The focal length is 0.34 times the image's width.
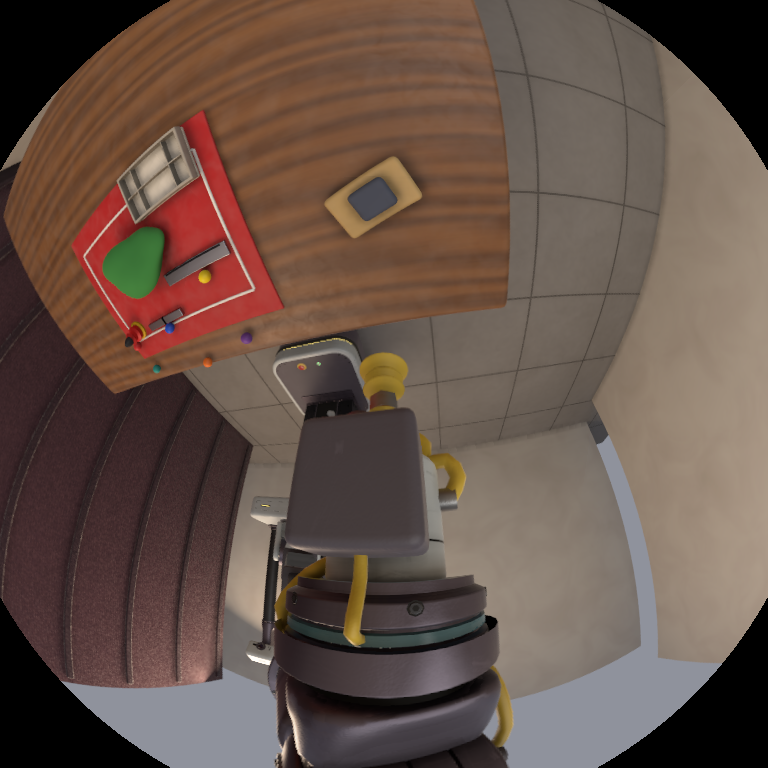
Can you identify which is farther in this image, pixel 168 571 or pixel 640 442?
pixel 640 442

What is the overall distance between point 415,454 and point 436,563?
0.038 metres

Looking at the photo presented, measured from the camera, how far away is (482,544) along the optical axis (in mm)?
1849

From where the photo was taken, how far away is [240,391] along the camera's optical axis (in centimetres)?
186.2

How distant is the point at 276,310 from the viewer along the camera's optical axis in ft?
1.576

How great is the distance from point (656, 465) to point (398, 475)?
89.90 inches

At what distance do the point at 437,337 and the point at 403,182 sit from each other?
1.253 m

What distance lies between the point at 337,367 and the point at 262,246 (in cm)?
97.3

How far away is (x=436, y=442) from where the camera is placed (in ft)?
8.007

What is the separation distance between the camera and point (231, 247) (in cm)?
37.1

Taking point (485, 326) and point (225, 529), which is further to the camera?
point (225, 529)

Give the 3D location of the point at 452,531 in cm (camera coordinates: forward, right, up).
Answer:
(199.1, 59.1, -127.4)

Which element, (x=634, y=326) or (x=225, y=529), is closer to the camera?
(x=634, y=326)

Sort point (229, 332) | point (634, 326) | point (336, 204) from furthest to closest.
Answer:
1. point (634, 326)
2. point (229, 332)
3. point (336, 204)

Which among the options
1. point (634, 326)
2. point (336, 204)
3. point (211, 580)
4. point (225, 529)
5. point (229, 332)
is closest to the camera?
point (336, 204)

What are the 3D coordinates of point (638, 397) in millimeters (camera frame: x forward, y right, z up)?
(1335, 1915, -102)

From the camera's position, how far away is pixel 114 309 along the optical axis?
41.5cm

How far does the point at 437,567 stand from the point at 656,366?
2.119 m

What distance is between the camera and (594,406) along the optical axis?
83.02 inches

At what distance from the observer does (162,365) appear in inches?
22.89

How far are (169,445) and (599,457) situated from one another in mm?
3808

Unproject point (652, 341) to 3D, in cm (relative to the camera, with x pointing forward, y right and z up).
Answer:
(111.9, 182.7, 28.9)

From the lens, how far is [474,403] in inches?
78.69
